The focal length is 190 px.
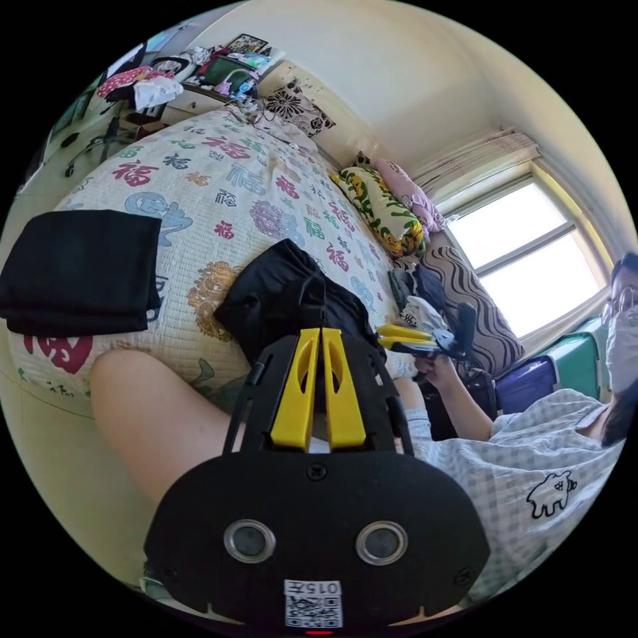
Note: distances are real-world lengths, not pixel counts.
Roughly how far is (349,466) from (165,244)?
469 mm

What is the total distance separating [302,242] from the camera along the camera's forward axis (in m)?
0.64

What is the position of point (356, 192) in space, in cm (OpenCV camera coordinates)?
(32.9, -127.4, 150.5)

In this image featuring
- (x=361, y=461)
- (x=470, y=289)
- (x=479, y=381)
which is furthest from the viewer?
(x=470, y=289)

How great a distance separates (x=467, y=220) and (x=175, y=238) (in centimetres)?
283.5

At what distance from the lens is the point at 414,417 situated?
53.3cm

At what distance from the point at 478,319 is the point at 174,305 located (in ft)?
5.57

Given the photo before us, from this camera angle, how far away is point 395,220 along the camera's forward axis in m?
1.40

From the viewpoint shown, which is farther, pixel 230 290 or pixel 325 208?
pixel 325 208

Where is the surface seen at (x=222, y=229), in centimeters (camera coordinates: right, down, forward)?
(-26.2, -25.4, 41.5)

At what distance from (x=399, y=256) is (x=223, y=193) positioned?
1672mm

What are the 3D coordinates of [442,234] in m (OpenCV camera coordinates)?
(1.339, -1.014, 1.672)

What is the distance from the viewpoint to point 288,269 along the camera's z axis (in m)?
0.53

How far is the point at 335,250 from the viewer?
31.98 inches

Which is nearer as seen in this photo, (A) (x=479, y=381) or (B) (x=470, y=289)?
(A) (x=479, y=381)

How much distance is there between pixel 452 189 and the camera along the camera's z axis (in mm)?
1588

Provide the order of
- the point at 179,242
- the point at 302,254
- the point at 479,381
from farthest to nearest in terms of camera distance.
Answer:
the point at 479,381, the point at 302,254, the point at 179,242

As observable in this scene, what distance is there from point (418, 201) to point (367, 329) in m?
1.55

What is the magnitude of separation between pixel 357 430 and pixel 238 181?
2.564 ft

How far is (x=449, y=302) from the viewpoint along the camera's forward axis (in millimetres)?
1313

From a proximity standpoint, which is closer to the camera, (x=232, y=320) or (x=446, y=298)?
(x=232, y=320)

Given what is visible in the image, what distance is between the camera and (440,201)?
1734 mm

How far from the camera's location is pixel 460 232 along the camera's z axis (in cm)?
178.6
